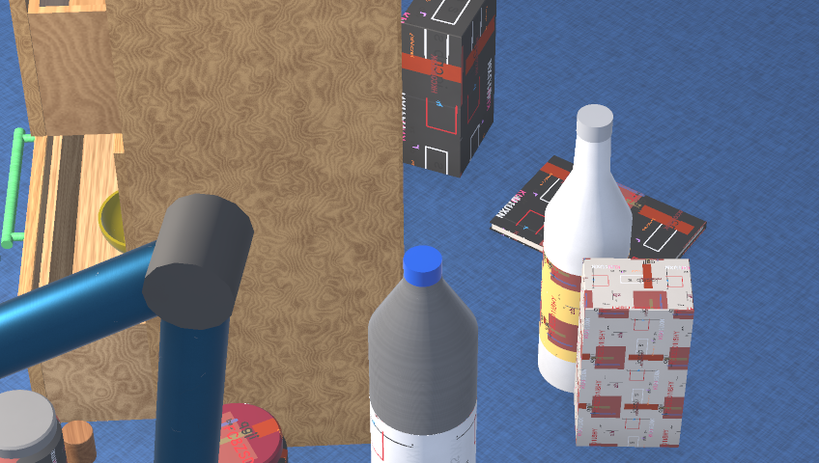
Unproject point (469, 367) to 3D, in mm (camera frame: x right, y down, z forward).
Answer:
(48, 108, 1787)

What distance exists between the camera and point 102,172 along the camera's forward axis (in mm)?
2250

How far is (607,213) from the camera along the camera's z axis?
1920 mm

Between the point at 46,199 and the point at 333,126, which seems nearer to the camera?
the point at 333,126

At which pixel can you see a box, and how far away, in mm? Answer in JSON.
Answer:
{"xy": [633, 351], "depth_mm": 1921}

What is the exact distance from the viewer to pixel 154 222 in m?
1.813

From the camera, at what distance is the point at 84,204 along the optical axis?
221.5cm

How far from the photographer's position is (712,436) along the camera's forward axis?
6.612 ft

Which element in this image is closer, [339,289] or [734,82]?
[339,289]

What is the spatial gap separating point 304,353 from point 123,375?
0.169m

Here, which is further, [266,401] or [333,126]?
[266,401]

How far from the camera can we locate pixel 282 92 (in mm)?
1726

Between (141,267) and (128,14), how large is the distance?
1.447ft

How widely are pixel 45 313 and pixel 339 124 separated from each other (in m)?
0.513

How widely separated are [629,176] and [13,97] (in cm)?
65.1

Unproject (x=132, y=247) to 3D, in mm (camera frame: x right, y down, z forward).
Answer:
(-229, 13, 1864)

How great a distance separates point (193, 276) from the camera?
4.102 ft

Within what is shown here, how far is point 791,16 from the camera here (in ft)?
8.055
